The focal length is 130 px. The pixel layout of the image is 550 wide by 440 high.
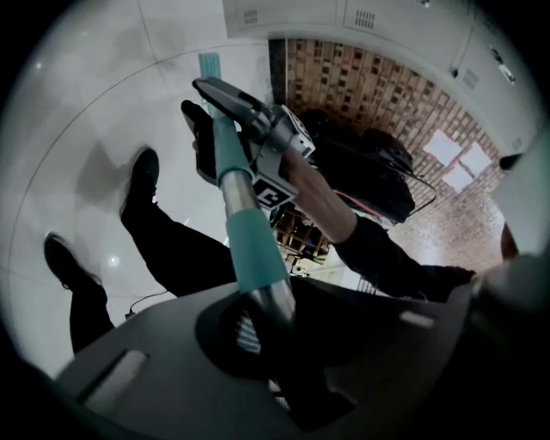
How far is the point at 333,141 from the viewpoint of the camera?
23.15 inches

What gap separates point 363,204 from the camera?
0.712 m

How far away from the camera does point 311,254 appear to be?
1317 millimetres

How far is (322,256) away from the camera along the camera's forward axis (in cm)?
133.7

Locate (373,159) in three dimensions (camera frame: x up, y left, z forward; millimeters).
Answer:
(332, -535, 571)

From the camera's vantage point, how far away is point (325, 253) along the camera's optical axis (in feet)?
4.358

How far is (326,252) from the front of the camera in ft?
4.366

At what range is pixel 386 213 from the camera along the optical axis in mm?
697

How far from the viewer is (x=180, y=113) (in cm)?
34.1

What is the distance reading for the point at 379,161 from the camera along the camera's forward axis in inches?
22.09
